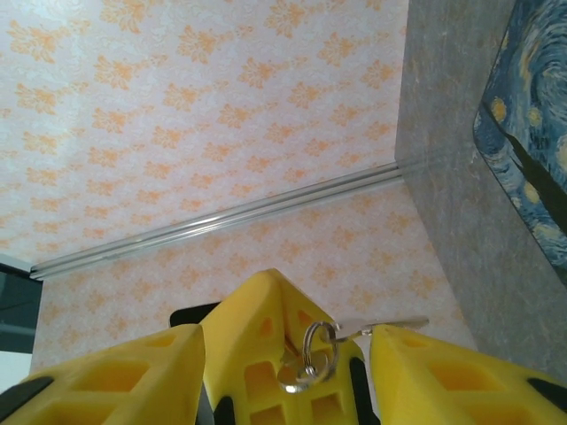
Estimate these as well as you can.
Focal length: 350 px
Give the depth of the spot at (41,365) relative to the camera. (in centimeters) 81.0 cm
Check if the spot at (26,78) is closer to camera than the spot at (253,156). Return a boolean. true
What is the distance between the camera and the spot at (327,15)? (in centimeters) 46.1 cm
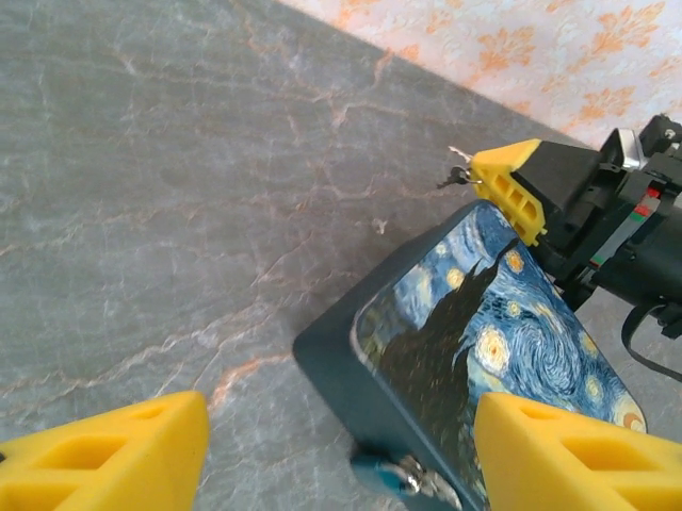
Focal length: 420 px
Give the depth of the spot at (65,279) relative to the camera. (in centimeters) 19.6 cm
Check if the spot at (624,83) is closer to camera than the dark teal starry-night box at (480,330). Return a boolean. false
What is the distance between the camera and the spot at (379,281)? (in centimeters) 20.9 cm
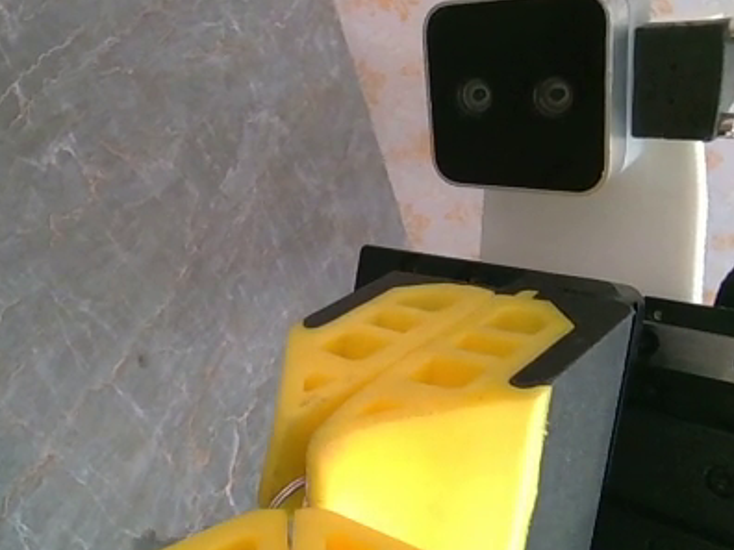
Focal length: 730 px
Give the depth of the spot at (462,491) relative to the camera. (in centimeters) 10.5 cm
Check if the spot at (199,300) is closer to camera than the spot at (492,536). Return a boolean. false
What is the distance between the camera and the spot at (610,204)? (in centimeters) 16.6 cm
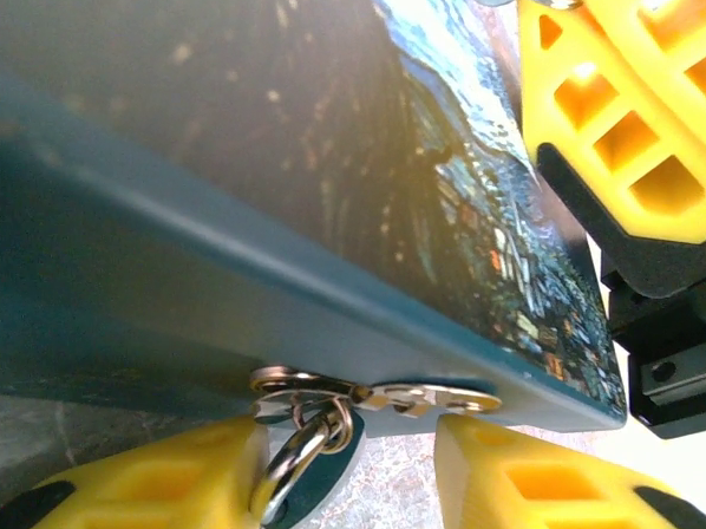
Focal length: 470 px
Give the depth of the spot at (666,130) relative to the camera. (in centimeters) 8.1 cm
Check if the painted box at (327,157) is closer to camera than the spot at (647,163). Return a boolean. true
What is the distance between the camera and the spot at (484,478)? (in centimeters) 6.6 cm
